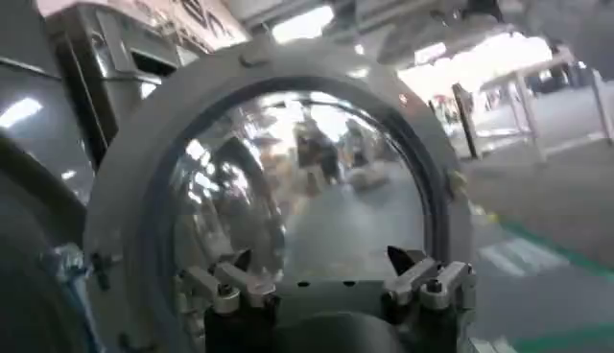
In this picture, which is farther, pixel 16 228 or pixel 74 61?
pixel 74 61

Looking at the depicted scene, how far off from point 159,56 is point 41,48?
0.206m

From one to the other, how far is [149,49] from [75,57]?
0.134 metres

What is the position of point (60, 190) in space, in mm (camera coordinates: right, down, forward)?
(-290, 12, 369)

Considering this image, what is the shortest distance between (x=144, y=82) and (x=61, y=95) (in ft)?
0.438

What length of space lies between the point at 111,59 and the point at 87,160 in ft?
0.563

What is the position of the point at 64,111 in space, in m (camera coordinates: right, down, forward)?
(-0.320, -0.091, 0.413)

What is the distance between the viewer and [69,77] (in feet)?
1.502

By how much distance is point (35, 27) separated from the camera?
1.342 ft

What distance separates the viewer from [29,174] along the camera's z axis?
34.2cm

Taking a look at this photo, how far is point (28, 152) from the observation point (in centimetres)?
34.2

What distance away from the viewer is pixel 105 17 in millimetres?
504

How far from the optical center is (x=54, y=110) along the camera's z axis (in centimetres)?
39.8

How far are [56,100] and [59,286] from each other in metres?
0.235

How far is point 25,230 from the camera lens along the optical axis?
1.094ft

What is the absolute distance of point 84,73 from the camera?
0.461m

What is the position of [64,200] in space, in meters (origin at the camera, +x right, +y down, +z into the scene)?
(-0.288, 0.023, 0.372)

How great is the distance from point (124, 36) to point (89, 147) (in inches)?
8.37

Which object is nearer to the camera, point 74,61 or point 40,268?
point 40,268

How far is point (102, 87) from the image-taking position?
0.466 m
